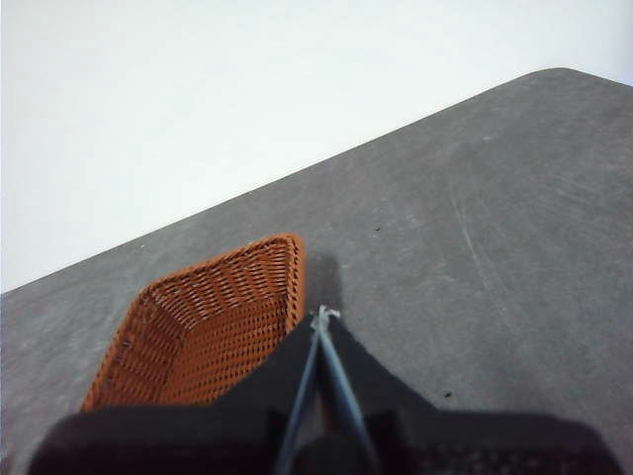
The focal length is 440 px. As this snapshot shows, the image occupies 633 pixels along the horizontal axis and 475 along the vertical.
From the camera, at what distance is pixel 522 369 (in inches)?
12.26

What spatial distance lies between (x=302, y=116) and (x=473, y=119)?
0.263 metres

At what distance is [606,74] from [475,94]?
22.3 cm

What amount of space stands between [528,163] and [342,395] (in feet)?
1.639

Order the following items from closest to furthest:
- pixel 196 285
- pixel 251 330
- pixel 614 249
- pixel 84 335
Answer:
pixel 614 249
pixel 251 330
pixel 196 285
pixel 84 335

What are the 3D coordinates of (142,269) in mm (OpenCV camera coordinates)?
(-269, 50, 664)

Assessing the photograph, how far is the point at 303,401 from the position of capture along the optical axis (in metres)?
0.090

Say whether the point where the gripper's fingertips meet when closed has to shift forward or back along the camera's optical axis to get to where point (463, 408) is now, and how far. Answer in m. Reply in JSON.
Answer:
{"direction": "forward", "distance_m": 0.171}

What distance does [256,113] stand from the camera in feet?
2.306

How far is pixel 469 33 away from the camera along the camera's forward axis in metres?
0.680

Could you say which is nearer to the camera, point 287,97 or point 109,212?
point 287,97

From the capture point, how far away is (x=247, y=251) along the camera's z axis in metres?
0.463

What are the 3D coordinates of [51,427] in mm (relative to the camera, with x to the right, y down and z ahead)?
(-271, 190, 445)

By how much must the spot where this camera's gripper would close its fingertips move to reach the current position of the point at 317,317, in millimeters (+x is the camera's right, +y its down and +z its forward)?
(-2, -3, -10)

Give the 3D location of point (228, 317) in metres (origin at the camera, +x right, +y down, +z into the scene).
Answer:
(-0.100, 0.085, 0.470)

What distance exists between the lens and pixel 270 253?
460mm

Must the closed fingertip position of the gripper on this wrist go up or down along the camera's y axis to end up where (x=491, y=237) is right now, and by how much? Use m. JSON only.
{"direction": "up", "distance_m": 0.024}

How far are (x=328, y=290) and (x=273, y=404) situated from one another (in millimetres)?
384

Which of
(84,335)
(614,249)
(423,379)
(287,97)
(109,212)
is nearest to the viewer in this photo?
(423,379)

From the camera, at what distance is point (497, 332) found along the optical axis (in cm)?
34.5

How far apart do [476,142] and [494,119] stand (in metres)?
0.064

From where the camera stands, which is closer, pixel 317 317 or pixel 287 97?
pixel 317 317

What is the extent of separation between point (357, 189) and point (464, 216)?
0.596ft

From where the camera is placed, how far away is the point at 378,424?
65mm

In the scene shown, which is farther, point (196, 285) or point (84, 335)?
point (84, 335)

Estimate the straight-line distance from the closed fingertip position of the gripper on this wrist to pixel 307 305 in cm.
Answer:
32.5

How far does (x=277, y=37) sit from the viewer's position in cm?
65.1
